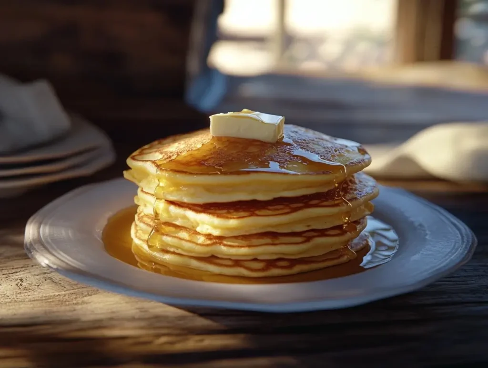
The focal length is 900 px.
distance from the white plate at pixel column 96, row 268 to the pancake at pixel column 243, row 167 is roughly 4 in
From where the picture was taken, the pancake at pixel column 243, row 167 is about 20 in away.
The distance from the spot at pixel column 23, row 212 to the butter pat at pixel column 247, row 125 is 8 in.
